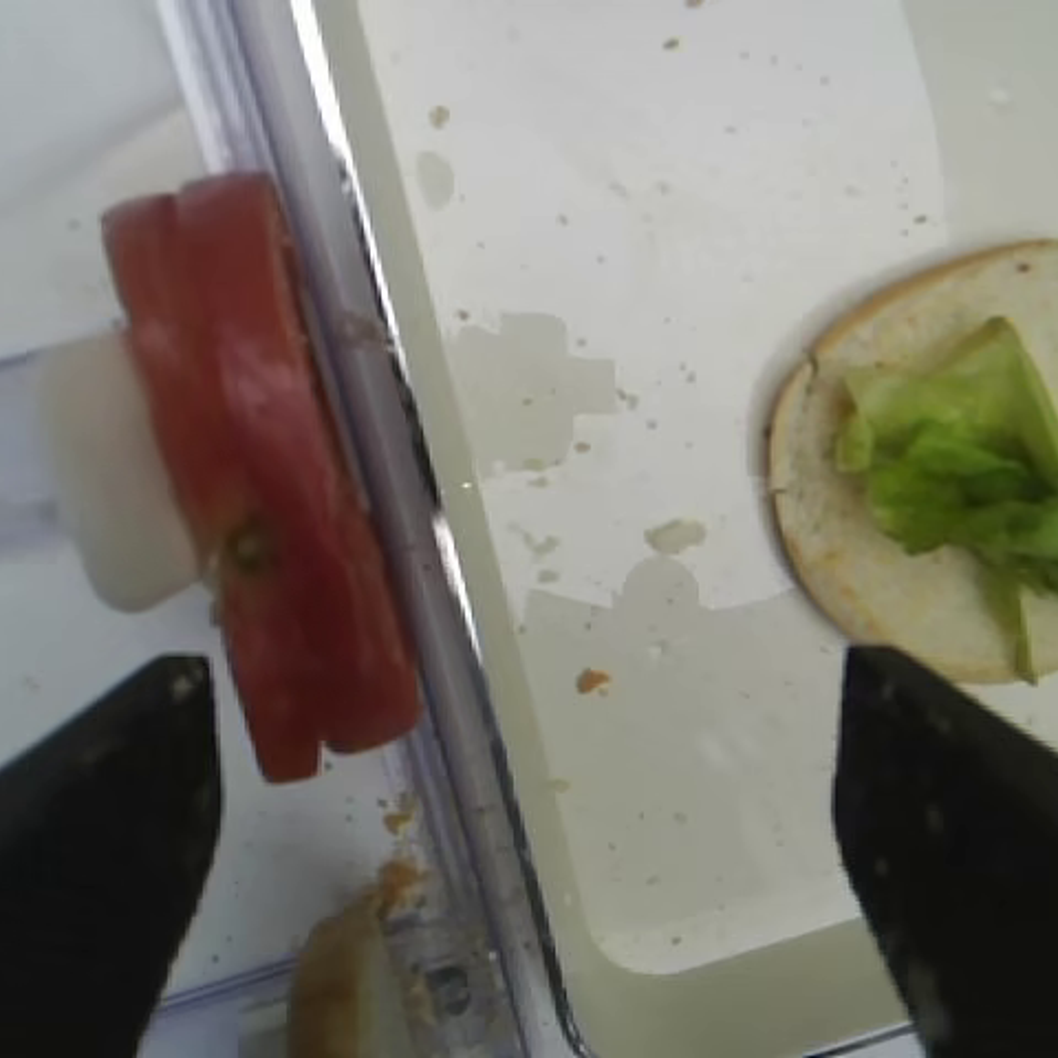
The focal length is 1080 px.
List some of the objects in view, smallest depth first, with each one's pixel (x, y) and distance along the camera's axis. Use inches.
- red tomato slice: [170, 351], 5.6 in
- white onion slice: [124, 521], 6.0 in
- red tomato slice: [349, 657], 6.2 in

